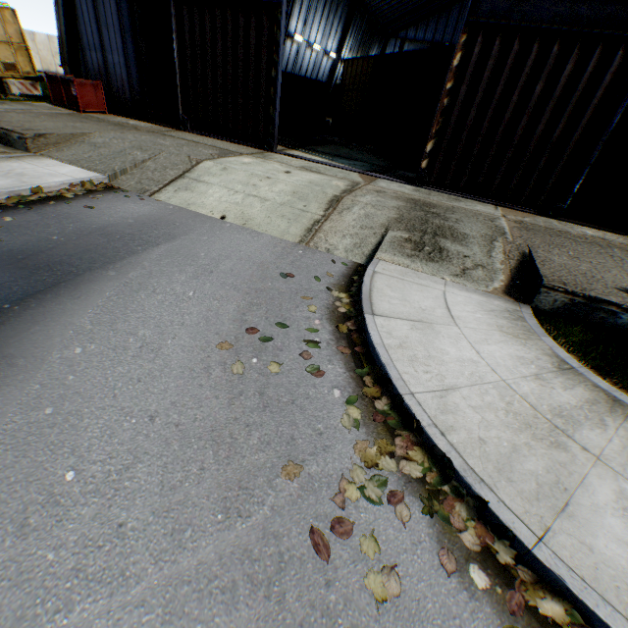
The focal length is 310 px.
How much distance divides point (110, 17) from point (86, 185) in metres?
10.3

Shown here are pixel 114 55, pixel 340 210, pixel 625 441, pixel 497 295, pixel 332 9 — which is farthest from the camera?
pixel 332 9

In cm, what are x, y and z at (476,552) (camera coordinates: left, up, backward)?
(-129, -190, -250)

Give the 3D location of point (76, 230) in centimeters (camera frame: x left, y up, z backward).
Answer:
(461, 162, -608)

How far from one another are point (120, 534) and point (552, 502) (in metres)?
3.50

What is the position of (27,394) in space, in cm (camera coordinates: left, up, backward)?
(279, -79, -306)

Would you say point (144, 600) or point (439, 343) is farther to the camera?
point (439, 343)

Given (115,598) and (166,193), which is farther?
(166,193)

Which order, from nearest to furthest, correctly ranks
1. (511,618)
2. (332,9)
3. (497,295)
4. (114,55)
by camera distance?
1. (511,618)
2. (497,295)
3. (114,55)
4. (332,9)

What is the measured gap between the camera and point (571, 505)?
2.73m

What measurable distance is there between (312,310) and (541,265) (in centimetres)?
474

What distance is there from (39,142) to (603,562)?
14318mm

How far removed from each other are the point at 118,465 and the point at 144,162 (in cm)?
951

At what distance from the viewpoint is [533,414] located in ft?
11.6

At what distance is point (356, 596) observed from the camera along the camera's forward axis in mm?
2176

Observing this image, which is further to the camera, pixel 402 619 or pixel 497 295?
pixel 497 295

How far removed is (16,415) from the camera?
288 centimetres

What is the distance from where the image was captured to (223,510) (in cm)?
249

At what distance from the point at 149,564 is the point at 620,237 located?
12.8 meters

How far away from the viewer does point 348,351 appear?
14.0ft

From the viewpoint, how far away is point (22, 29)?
62.2ft

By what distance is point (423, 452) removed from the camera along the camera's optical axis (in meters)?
3.13

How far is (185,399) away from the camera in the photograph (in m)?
3.28
